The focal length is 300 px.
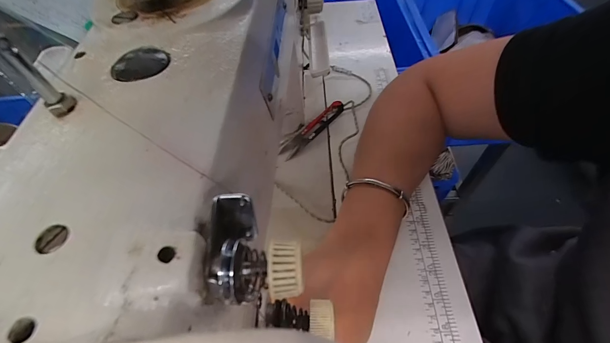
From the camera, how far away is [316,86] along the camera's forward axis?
1.460ft

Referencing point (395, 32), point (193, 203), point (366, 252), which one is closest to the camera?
point (193, 203)

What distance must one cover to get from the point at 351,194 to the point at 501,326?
269 millimetres

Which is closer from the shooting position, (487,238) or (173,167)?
(173,167)

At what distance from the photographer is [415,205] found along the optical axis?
319 mm

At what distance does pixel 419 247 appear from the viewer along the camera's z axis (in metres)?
0.29

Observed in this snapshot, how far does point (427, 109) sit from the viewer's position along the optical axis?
1.008ft

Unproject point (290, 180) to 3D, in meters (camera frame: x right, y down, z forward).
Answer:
(-0.017, 0.011, 0.346)

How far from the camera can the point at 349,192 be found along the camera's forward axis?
0.28 meters

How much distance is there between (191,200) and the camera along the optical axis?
87mm

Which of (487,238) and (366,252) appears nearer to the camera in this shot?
(366,252)

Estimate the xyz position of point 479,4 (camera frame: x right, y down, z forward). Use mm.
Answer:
(496, -473, 845)

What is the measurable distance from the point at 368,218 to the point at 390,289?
7.3cm

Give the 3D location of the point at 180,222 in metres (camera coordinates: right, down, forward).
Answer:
(-0.034, 0.014, 0.082)

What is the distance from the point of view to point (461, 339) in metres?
0.25

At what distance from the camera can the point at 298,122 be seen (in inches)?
14.78

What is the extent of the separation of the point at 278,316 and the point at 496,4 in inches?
40.75

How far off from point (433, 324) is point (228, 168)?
0.24 m

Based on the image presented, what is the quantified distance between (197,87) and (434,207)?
0.28 metres

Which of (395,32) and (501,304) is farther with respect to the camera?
(395,32)

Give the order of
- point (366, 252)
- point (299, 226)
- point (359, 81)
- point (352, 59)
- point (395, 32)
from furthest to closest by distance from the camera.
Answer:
point (395, 32)
point (352, 59)
point (359, 81)
point (299, 226)
point (366, 252)

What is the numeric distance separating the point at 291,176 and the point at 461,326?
220 millimetres

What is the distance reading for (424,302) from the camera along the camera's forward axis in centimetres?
26.6
